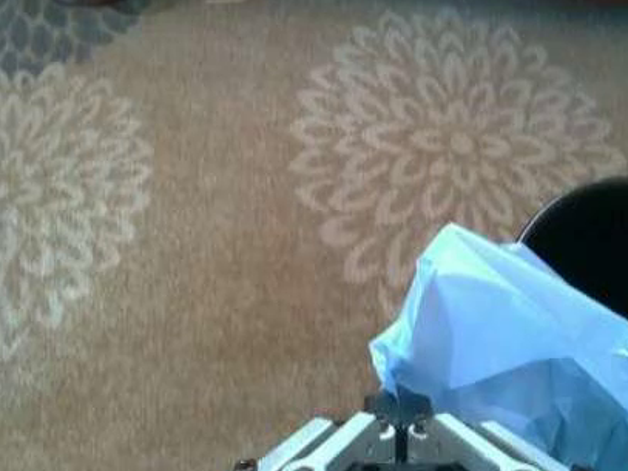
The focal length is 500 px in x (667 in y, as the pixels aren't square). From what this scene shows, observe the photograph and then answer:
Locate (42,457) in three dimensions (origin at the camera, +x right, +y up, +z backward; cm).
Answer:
(-24.0, -14.9, -47.5)

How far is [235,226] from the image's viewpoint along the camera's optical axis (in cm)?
59.5

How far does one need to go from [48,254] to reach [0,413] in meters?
0.135

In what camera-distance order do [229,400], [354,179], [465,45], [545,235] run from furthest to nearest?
[465,45], [354,179], [229,400], [545,235]

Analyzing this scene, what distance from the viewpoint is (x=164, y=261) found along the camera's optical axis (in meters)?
0.572

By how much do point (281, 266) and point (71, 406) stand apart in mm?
225

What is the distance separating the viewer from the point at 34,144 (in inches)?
25.70

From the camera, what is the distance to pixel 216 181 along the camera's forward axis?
0.626 metres

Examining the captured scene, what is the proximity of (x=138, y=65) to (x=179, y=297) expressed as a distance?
300 mm

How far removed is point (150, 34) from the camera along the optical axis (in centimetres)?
75.4

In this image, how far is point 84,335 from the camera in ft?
1.744

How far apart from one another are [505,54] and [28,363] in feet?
2.217

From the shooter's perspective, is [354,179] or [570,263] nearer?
[570,263]

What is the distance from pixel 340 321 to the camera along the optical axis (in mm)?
537

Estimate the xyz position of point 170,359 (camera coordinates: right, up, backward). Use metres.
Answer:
(-0.141, -0.092, -0.518)

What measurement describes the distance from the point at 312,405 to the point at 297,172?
231mm

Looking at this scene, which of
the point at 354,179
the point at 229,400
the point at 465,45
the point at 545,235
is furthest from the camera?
the point at 465,45

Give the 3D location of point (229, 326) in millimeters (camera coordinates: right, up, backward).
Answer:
(-86, -71, -535)

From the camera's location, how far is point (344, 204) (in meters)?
0.608

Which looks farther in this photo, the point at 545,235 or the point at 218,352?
the point at 218,352

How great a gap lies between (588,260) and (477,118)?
0.393 m

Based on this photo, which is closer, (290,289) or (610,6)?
(290,289)

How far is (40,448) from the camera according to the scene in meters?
0.479
